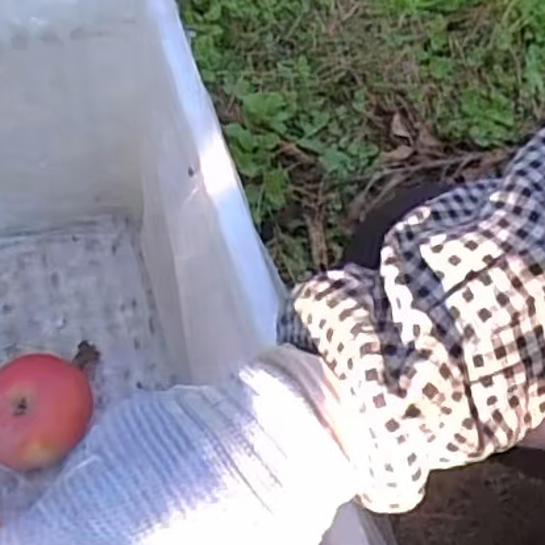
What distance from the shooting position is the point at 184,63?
454 millimetres

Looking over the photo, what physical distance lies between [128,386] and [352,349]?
0.385m

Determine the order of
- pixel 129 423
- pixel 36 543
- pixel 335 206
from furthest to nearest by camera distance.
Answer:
pixel 335 206
pixel 129 423
pixel 36 543

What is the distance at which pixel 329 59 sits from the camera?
850mm

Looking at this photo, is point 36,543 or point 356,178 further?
point 356,178

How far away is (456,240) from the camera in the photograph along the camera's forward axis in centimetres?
32.1

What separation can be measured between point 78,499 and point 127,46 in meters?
0.366

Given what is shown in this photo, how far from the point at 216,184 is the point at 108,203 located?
0.977ft

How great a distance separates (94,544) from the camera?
0.246 metres

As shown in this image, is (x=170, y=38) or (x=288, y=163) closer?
(x=170, y=38)

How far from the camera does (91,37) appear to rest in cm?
52.4

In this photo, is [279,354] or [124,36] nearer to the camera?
[279,354]

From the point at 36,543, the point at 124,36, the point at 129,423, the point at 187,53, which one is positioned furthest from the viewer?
the point at 124,36

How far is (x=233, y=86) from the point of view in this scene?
78.4 cm

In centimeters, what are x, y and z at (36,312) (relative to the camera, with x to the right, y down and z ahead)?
(-19.6, 3.3, 65.2)

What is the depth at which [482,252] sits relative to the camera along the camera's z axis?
31.7 cm

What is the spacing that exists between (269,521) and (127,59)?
37.8 centimetres

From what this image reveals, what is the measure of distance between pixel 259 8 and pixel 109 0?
1.383 ft

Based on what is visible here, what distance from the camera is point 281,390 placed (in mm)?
278

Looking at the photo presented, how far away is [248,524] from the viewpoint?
0.845 feet

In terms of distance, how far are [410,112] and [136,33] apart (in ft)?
1.271

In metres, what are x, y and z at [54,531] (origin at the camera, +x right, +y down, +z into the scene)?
(-0.067, 0.079, 0.247)

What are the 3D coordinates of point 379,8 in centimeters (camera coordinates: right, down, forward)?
(12.8, -31.4, 89.0)
